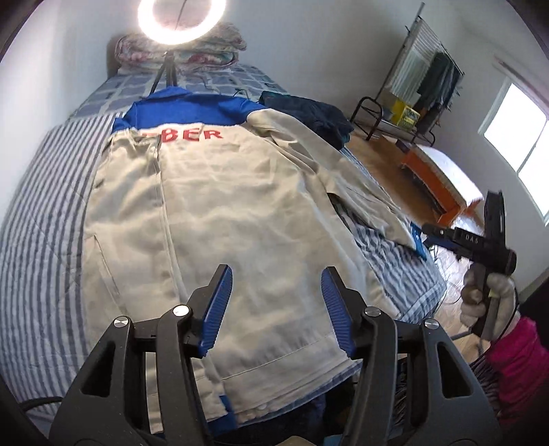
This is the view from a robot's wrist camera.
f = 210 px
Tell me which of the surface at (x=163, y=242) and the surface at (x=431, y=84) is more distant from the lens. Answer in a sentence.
The surface at (x=431, y=84) is farther.

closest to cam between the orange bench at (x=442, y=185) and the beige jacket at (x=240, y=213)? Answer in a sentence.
The beige jacket is in front.

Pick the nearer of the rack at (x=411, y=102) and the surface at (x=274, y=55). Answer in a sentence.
The surface at (x=274, y=55) is in front.

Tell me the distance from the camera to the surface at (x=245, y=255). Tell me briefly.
Roughly 30 cm.

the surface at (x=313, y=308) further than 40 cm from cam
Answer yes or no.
no

